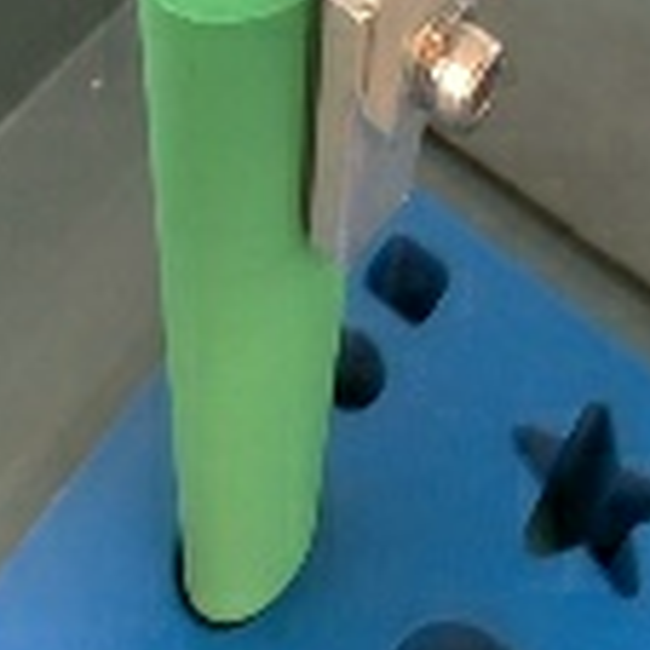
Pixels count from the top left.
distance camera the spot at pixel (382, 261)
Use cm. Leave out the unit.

29.7

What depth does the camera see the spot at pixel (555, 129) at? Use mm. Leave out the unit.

359

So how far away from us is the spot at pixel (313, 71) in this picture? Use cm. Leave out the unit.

11.9

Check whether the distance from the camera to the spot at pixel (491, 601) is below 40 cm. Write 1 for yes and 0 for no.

1

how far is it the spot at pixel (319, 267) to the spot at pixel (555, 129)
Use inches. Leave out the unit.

9.4

